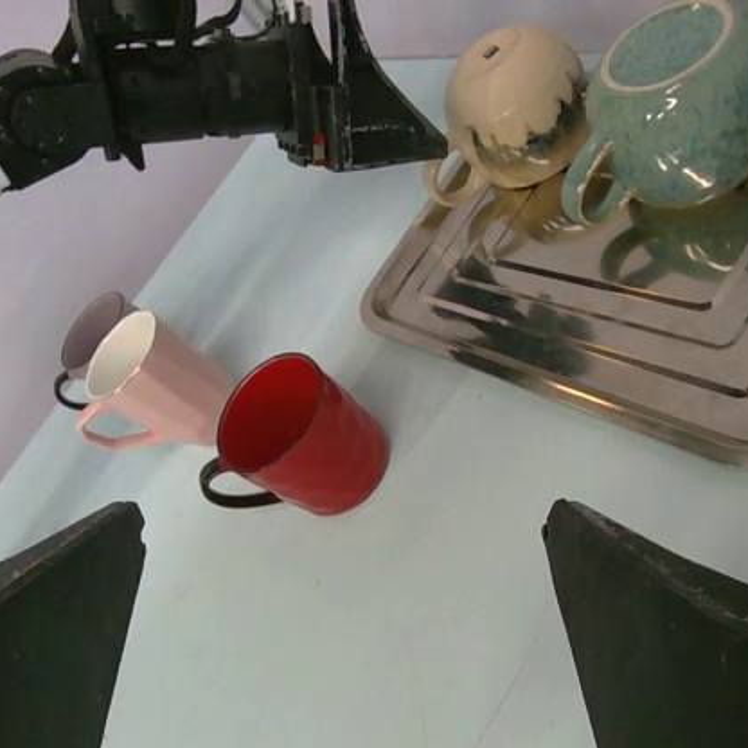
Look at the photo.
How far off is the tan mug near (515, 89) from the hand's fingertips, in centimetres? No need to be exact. 42 cm
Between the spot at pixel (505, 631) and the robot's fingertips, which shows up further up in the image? The robot's fingertips
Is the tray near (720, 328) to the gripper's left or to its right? Right
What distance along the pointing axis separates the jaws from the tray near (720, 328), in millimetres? 209 mm
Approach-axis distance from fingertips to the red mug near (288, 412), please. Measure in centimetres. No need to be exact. 25 cm
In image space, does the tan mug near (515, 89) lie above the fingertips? Yes
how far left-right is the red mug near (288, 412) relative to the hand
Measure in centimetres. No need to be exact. 4 cm left
